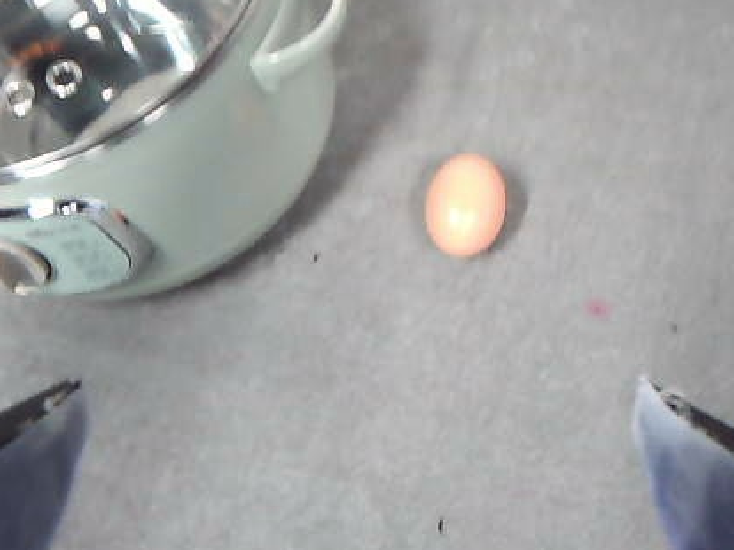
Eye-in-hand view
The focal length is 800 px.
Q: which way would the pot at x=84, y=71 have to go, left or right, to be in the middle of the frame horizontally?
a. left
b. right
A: b.
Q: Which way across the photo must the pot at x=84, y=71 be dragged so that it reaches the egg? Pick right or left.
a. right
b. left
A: a.
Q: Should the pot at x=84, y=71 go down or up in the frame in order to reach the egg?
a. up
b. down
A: b.
